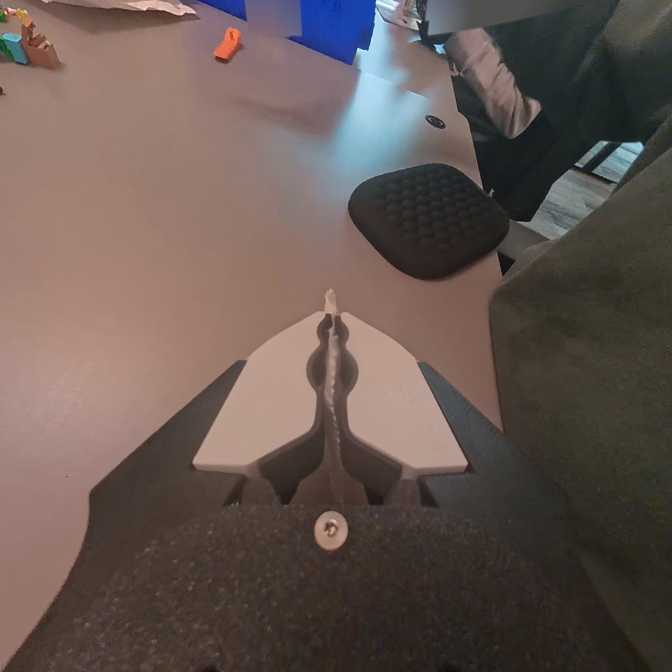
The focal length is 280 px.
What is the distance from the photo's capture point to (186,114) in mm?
278

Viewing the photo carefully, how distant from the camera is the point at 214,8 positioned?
16.22 inches

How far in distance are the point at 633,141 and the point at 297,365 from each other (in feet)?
1.574

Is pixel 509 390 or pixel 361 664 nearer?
pixel 361 664

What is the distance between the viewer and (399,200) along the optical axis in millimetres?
273

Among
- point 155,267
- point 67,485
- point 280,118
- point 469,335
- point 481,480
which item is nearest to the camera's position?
point 481,480

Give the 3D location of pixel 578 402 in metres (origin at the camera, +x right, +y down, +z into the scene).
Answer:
(0.155, 0.043, 0.180)

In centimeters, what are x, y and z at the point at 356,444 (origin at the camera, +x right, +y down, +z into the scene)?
(0.5, 2.6, 6.9)

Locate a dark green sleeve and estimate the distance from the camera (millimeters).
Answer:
(581,400), 179 millimeters

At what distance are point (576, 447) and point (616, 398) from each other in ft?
0.120

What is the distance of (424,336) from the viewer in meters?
0.226

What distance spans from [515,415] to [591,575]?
0.295 feet

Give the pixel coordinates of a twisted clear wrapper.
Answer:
(331, 363)

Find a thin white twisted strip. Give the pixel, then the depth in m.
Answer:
[330,303], 0.160 m

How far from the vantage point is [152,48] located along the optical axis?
12.48 inches

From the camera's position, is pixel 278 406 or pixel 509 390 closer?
pixel 278 406

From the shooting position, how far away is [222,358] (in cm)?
17.5

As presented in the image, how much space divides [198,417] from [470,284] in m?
0.269

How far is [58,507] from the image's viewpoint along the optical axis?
12.3cm

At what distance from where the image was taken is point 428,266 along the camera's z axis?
24.8cm
